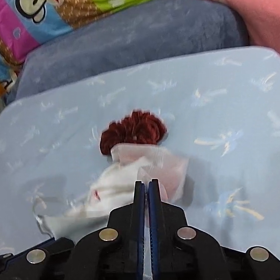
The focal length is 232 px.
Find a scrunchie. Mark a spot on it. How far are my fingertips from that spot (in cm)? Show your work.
Where the fingertips would meet: pixel (148, 198), depth ≈ 12.9 cm
Scrunchie: pixel (132, 131), depth ≈ 27.7 cm
Ahead = object depth − fingertip depth = 27.7 − 12.9 = 14.8 cm
Right of the fingertips ≈ -1.8 cm
Down from the fingertips ≈ -4.0 cm
Distance = √(ahead² + right² + down²) = √(14.8² + (-1.8)² + (-4.0)²) = 15.4 cm
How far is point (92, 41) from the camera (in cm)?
66.6
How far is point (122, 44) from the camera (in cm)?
58.6
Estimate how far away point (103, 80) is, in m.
0.441
